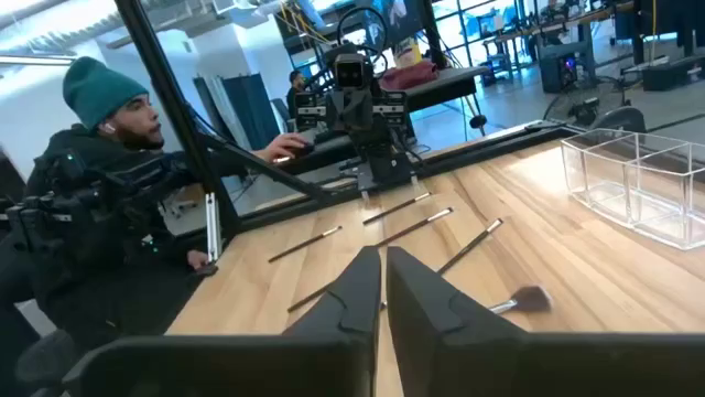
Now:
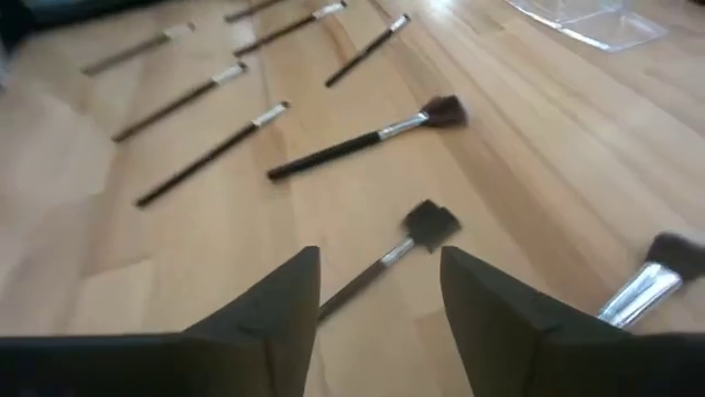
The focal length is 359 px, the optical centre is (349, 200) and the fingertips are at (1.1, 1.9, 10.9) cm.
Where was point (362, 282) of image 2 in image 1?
out of view
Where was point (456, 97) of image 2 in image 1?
[540, 288]
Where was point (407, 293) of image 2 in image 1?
out of view
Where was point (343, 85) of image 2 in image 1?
[450, 274]
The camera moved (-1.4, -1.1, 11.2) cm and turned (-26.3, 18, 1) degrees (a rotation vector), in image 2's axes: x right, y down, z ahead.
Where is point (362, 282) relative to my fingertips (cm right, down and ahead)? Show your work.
In image 1: out of view, so can't triangulate
Depth by eye ≈ 18.9 cm
Right of the camera = (x - centre x) · depth / focal length = (362 - 349) · 18.9 / 359 = 0.7 cm
Down from the camera = (y - centre y) · depth / focal length = (282 - 200) · 18.9 / 359 = 4.3 cm
From the fingertips = (right, down, depth) - fingertips = (0.7, 4.3, 18.9) - (1.1, 1.9, 10.9) = (-0.4, 2.4, 8.0) cm
Is that point where the fingertips would close? no
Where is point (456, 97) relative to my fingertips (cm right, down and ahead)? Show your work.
In image 1: (540, 288)
Lens distortion: small
Without the rotation = (540, 288) rotated by (26.3, -18, -1) degrees = (411, 116)
Shift in x = 411 - 456 = -45 px
Pixels from centre = 411 - 349 = 62 px
Depth = (focal length · move right - pixels from centre · move ahead) / shift = (359 · (-1.4) - 62 · 11.2) / (-45) = (-502.6 - 694.4) / (-45) = -1197 / (-45) = 26.6 cm
Right of the camera = (x - centre x) · depth / focal length = (456 - 349) · 26.6 / 359 = 7.9 cm
Down from the camera = (y - centre y) · depth / focal length = (97 - 200) · 26.6 / 359 = -7.6 cm
From the fingertips = (right, down, depth) - fingertips = (7.9, -7.6, 26.6) - (1.1, 1.9, 10.9) = (6.8, -9.5, 15.7) cm
Is that point where the fingertips would close? no
